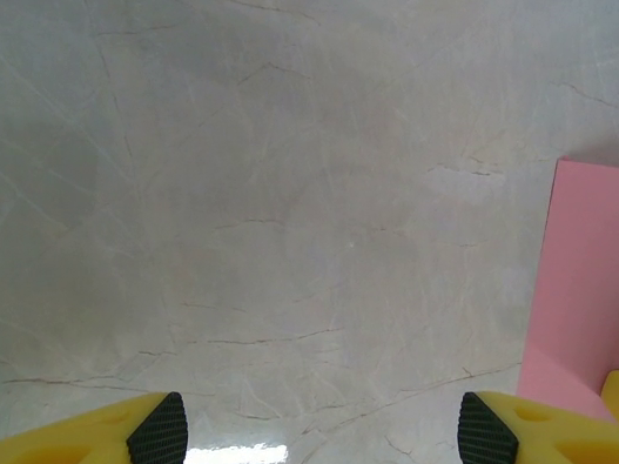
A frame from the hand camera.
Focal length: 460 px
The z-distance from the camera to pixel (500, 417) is 74 mm.
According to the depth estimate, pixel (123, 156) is 108 mm from the camera.
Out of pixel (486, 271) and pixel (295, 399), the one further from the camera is pixel (486, 271).
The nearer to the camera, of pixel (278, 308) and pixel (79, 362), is pixel (79, 362).
